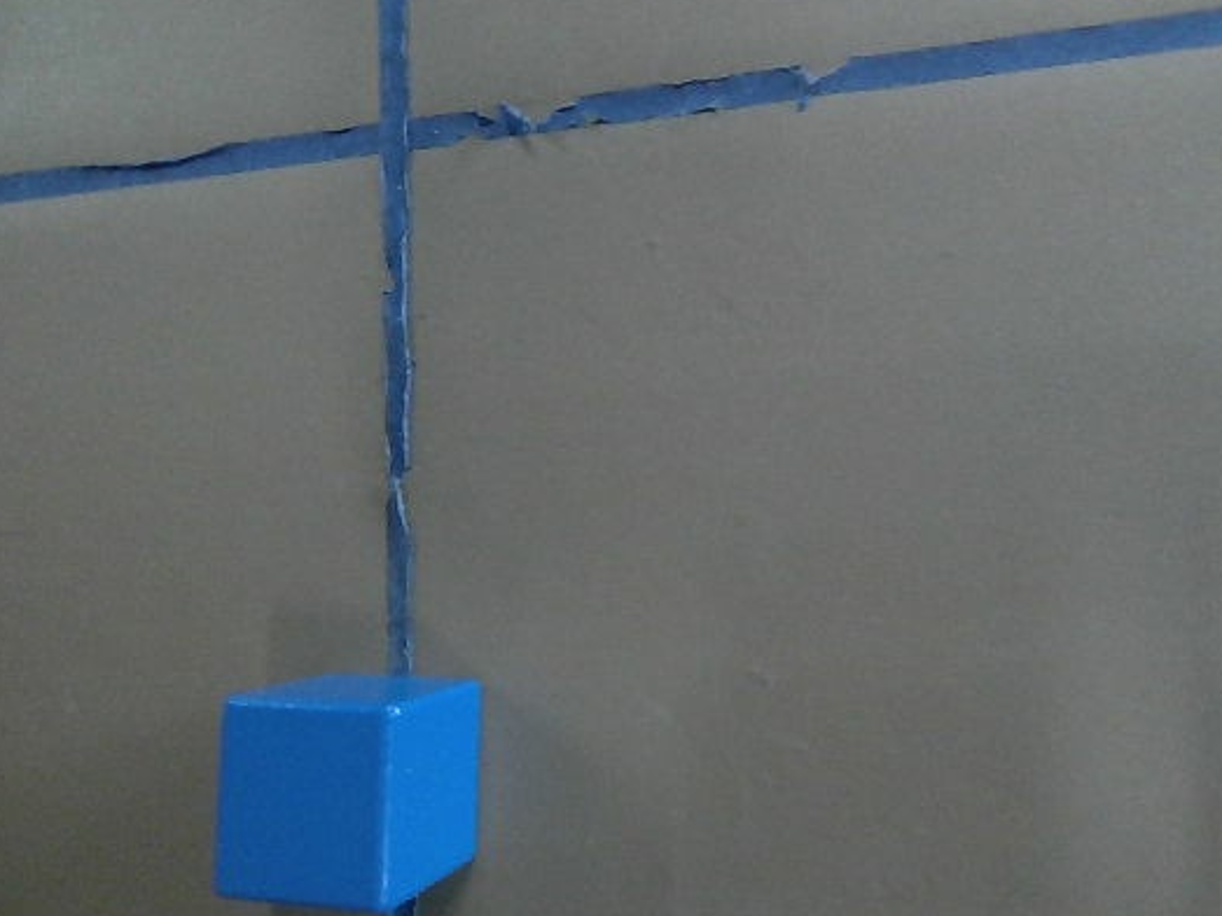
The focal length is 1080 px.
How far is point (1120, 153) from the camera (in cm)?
28.6
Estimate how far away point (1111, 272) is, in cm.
28.5
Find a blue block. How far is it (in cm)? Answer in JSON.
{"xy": [346, 772], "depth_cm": 26.5}
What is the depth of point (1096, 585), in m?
0.28
